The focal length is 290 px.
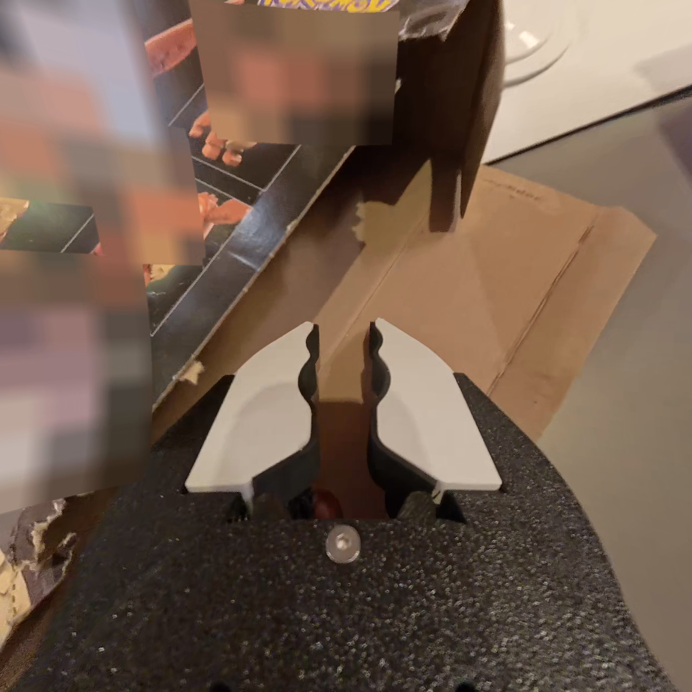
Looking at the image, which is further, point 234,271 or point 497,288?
point 497,288

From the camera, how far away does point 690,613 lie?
0.105 m

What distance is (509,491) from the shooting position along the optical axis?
62 millimetres

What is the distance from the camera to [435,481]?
63mm

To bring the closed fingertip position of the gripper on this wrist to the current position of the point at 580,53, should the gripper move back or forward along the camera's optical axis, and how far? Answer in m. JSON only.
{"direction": "forward", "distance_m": 0.021}

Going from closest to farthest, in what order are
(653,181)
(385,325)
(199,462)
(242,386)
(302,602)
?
(302,602) → (199,462) → (242,386) → (385,325) → (653,181)

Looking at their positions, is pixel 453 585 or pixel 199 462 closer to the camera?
pixel 453 585

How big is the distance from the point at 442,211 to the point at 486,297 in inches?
2.14

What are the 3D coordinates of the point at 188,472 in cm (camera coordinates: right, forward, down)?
(-3.5, 6.5, 2.8)

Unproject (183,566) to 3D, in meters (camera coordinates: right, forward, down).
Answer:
(-0.026, 0.047, 0.036)

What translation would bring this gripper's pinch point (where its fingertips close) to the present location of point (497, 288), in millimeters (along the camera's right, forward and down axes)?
(76, 1, -19)

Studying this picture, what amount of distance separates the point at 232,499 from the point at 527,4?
0.968 ft

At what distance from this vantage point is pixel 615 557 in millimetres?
113

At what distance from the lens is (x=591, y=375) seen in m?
0.129

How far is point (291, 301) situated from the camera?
0.167 meters

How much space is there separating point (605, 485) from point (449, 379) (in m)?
0.091

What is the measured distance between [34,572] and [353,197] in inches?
7.88

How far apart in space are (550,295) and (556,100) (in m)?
0.116

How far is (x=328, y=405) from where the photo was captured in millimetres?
148

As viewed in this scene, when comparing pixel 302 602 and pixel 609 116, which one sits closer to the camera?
pixel 302 602

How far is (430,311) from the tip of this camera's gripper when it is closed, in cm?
4.5

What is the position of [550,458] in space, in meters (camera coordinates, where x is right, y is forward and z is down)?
(0.088, 0.125, 0.049)

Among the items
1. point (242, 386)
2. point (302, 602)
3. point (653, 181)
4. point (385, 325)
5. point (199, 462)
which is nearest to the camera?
point (302, 602)

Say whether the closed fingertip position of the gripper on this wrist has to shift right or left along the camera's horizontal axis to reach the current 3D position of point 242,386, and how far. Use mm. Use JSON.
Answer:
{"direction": "left", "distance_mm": 31}

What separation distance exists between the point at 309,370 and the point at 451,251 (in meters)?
0.104

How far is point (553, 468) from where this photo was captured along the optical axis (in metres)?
0.066

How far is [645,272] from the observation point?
0.135 m
